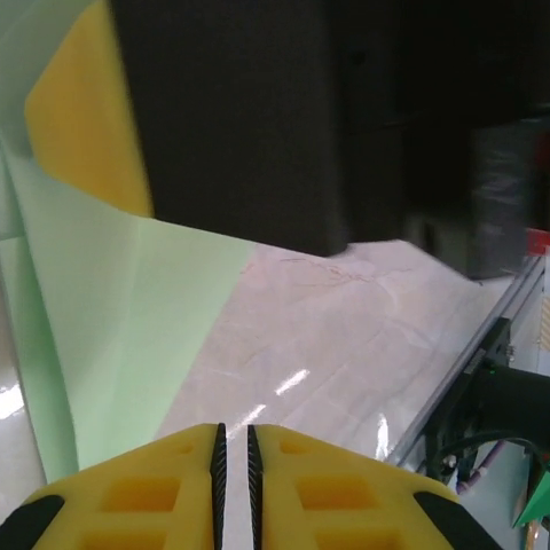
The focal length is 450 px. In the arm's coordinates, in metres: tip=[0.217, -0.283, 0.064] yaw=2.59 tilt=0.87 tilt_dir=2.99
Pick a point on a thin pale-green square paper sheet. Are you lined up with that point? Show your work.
Thin pale-green square paper sheet: at (133, 289)
Spot straight below the gripper: (99, 383)
Gap right in the image ≈ 0.013 m
Gap up in the image ≈ 0.025 m
Image right, in the arm's axes = (cos(yaw), sin(yaw)) = (cos(2.59), sin(2.59)) = (-0.852, 0.524)
Image up, in the arm's axes = (-sin(yaw), cos(yaw)) = (-0.524, -0.852)
Move = gap right × image right + gap up × image up = 0.013 × (-0.852, 0.524) + 0.025 × (-0.524, -0.852) = (-0.024, -0.014) m
New position = tip + move = (0.217, -0.283) + (-0.024, -0.014) = (0.193, -0.297) m
Length of the move = √((-0.024)² + (-0.014)²) = 0.028 m
Lined up (within 0.02 m)? 0.028 ≥ 0.02, so no
